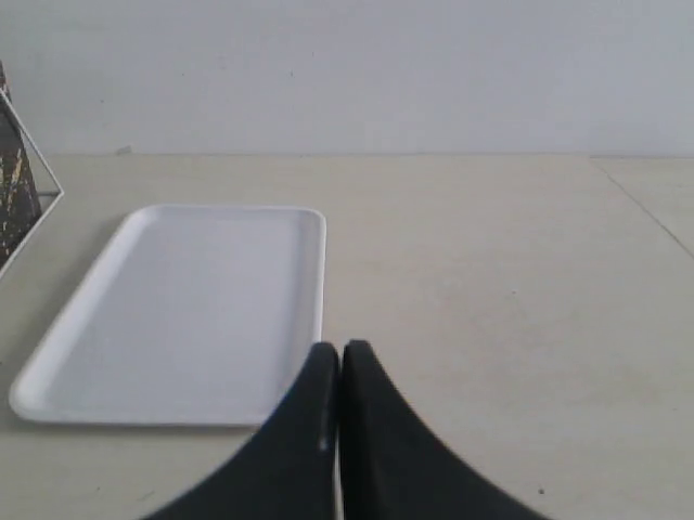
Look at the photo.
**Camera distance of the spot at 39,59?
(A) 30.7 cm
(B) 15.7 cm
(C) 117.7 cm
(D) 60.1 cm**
(D) 60.1 cm

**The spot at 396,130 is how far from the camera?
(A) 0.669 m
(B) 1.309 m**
(A) 0.669 m

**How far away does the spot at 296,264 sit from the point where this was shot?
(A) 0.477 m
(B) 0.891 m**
(A) 0.477 m

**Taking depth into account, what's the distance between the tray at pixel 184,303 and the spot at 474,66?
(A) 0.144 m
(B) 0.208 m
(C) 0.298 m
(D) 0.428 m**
(D) 0.428 m

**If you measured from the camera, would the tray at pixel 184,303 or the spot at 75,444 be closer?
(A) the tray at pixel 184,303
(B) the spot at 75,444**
(B) the spot at 75,444

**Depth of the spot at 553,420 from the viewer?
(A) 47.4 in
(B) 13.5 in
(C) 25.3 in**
(B) 13.5 in

